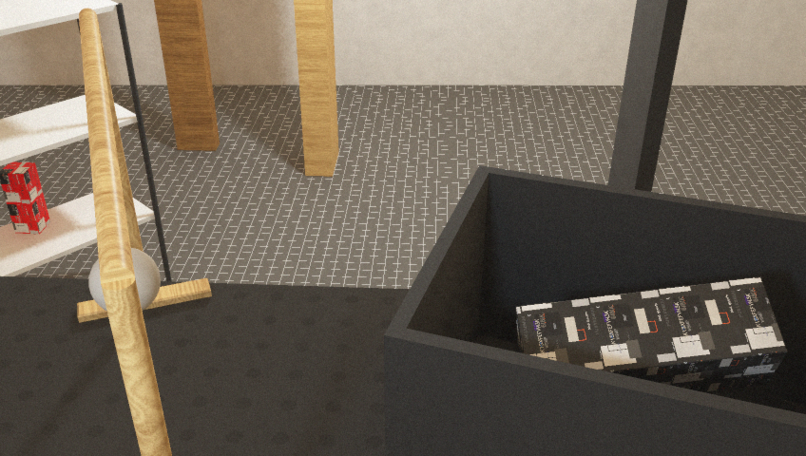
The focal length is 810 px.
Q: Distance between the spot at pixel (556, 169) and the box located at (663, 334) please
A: About 8.9ft.
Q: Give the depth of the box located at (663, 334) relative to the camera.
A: Roughly 2.2ft from the viewpoint.
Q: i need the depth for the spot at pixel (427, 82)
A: It's roughly 13.5ft from the lens.
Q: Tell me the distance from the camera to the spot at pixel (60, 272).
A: Its depth is about 8.8ft.
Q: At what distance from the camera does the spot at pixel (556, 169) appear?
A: About 10.9ft from the camera.
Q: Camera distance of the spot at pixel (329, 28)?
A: It's roughly 10.0ft from the lens.
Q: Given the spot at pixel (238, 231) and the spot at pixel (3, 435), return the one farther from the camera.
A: The farther one is the spot at pixel (238, 231).
